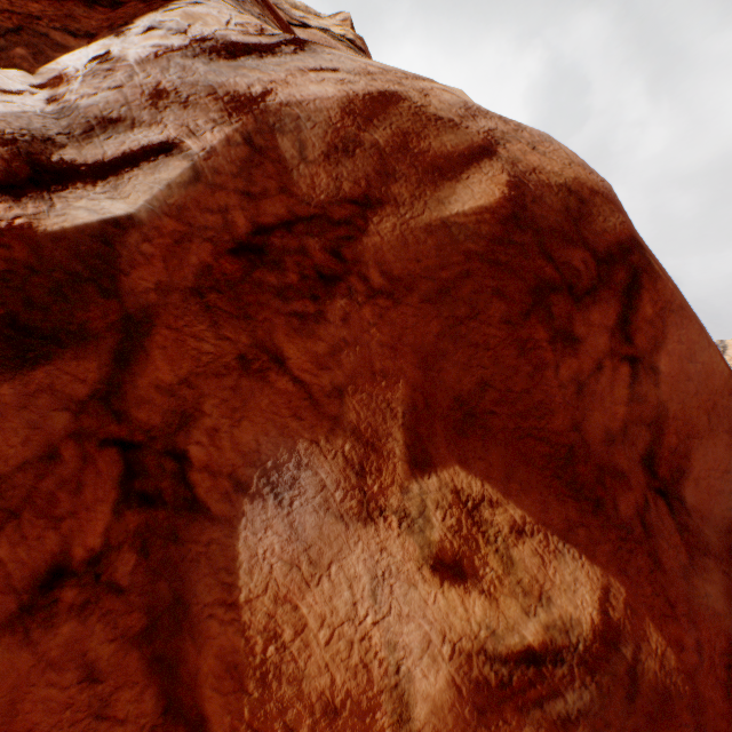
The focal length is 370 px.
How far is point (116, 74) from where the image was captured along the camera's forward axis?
13.2 feet

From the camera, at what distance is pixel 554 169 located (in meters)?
4.48

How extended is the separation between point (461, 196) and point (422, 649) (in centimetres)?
417

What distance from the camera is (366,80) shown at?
452 cm

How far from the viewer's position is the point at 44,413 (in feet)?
8.13

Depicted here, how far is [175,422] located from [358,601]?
188cm

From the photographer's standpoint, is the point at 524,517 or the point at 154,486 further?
the point at 524,517

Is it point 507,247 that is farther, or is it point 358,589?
point 507,247

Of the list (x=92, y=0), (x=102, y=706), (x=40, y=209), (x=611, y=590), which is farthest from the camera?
(x=92, y=0)

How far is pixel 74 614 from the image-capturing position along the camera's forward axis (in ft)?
6.89

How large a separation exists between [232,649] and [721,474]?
558 centimetres

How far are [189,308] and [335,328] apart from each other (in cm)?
127

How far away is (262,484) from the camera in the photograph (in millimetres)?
2795

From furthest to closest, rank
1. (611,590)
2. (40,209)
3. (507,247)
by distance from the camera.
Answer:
1. (507,247)
2. (611,590)
3. (40,209)

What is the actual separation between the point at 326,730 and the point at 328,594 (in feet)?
2.36

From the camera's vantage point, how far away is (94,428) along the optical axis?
102 inches

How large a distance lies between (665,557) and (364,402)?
3.42 metres

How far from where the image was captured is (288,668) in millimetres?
2369

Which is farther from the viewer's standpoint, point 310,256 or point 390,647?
point 310,256

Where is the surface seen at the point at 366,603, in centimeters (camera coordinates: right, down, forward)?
(0, 170, 262)

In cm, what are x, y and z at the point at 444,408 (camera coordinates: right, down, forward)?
(76, 42, 356)

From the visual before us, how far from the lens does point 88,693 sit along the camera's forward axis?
6.64ft

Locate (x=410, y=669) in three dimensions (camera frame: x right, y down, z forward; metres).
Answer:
(0.30, 2.06, 2.48)
